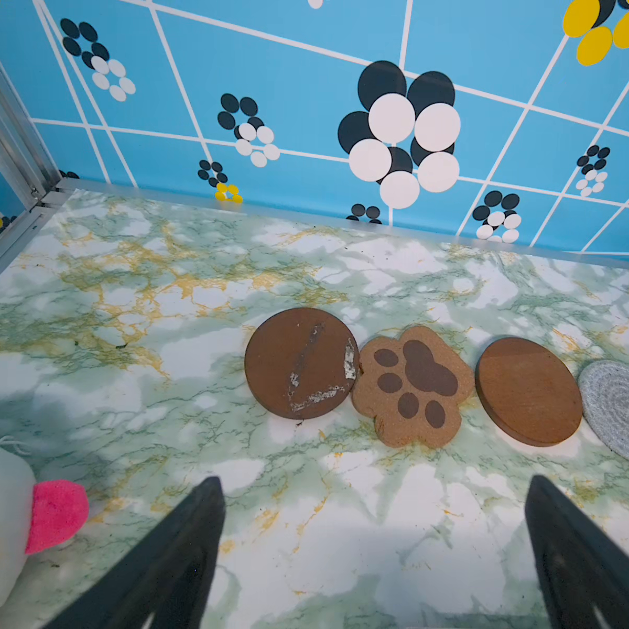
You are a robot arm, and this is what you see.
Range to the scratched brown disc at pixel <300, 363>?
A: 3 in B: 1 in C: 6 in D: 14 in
D
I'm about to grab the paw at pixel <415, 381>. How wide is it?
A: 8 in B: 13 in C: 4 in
C
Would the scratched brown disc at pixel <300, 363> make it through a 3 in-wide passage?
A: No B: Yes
A
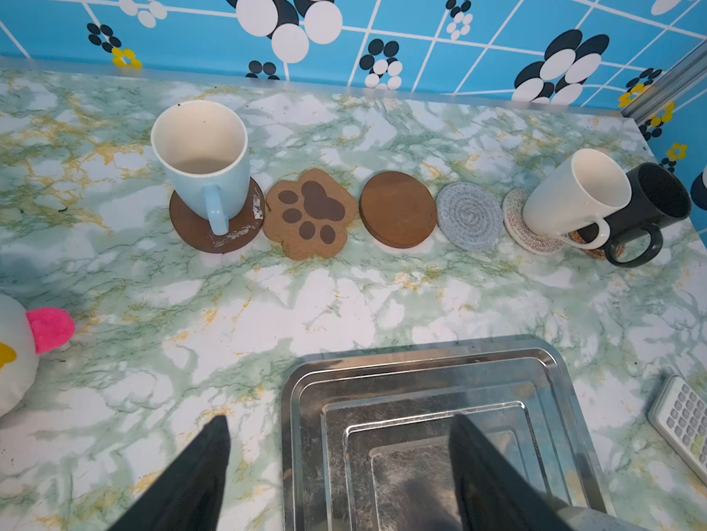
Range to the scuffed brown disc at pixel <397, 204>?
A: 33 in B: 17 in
B
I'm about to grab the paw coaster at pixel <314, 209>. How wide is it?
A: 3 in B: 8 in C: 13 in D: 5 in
D
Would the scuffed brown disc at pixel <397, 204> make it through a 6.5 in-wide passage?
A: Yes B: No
A
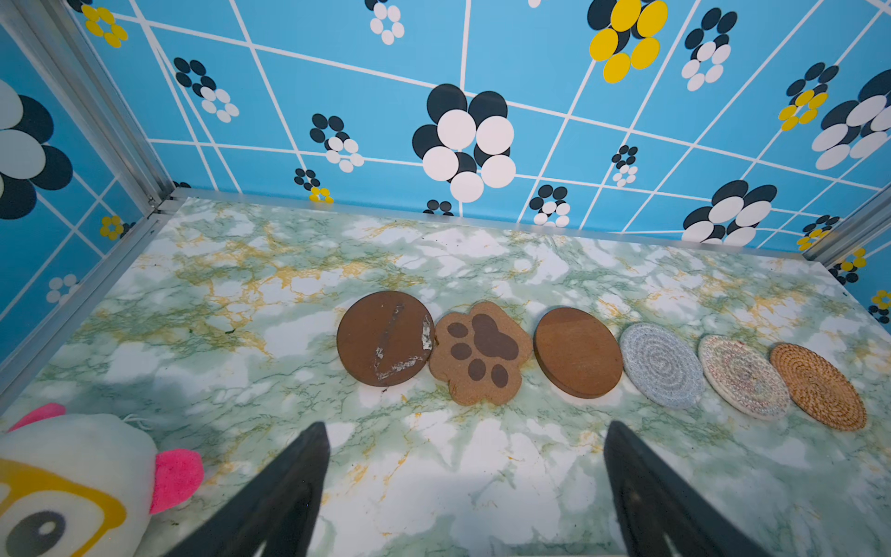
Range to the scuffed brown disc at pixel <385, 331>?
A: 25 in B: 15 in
B
